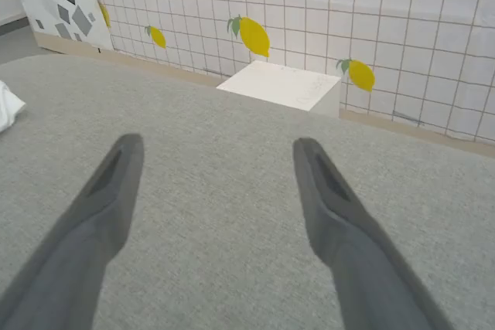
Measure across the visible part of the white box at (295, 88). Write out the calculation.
Physical span ~ 23.6 cm
Opposite edges: (233, 75), (340, 98)
Span in pixels = sqrt((340 - 233)**2 + (98 - 75)**2) = 109 px
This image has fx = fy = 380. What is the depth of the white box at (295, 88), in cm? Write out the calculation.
Depth = focal length * physical span / span in pixels = 380 * 23.6 / 109 = 82.3 cm
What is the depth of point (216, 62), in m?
1.02
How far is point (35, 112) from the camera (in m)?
0.37
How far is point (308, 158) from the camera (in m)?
0.10
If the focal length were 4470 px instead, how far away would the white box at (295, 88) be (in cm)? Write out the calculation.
Depth = focal length * physical span / span in pixels = 4470 * 23.6 / 109 = 967.8 cm
